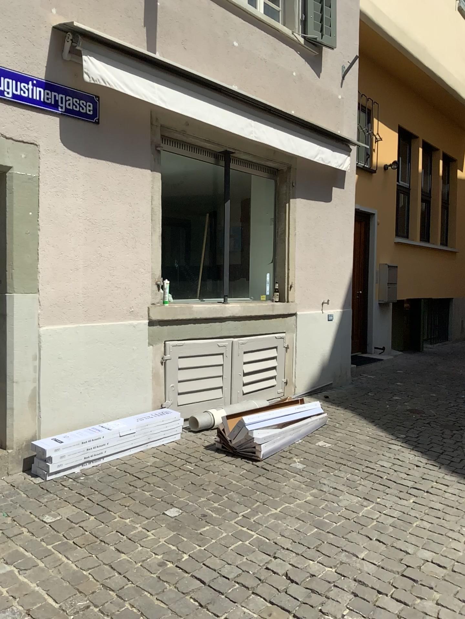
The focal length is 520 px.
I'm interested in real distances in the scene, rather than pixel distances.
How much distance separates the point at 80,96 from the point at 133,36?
78cm

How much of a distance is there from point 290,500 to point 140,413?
1.58 meters

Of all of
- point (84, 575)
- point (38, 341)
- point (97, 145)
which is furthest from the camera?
point (97, 145)

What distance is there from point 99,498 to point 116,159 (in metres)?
2.53

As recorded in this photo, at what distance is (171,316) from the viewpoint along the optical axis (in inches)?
182

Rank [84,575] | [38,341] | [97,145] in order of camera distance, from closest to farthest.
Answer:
[84,575]
[38,341]
[97,145]

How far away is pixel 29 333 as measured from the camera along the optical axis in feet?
11.9

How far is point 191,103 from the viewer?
430 centimetres

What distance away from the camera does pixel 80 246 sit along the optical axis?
3891mm

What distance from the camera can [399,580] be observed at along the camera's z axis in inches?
99.5

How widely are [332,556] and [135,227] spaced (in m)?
2.82

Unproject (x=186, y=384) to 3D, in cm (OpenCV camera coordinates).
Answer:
(-44, 72, 482)

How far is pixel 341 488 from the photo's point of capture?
350 cm

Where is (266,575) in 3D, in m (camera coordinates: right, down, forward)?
(0.16, 1.31, 2.52)

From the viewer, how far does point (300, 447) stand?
4.28 metres

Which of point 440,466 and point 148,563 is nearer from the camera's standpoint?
point 148,563

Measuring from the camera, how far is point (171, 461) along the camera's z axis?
3.88 m

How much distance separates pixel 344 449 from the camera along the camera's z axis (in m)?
4.23

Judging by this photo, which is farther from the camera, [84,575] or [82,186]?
[82,186]

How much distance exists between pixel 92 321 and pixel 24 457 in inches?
42.5

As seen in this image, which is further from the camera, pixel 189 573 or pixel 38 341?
pixel 38 341

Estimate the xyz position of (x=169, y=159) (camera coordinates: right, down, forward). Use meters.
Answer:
(-0.59, -1.38, 4.80)

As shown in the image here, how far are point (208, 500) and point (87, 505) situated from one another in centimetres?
74
